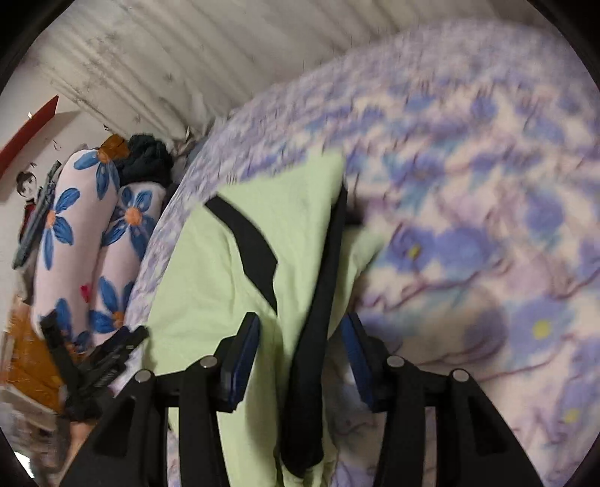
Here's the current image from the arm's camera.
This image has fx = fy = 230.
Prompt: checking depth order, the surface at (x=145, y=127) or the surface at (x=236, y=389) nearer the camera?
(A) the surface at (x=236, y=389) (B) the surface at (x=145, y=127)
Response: A

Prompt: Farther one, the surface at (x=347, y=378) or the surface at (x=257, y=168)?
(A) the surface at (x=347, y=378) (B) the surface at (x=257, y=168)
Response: B

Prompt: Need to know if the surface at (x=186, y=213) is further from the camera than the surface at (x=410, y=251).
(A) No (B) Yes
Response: B

